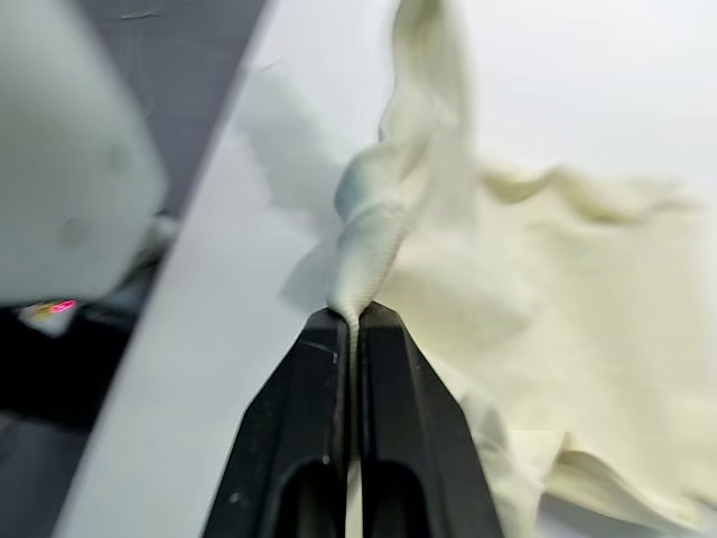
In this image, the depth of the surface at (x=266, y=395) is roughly 0.063 metres.
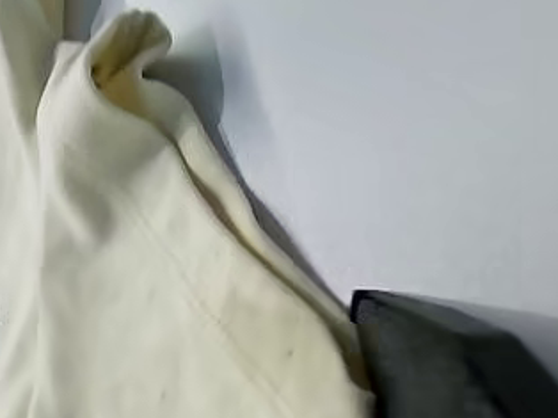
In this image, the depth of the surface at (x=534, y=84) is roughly 0.092 metres.
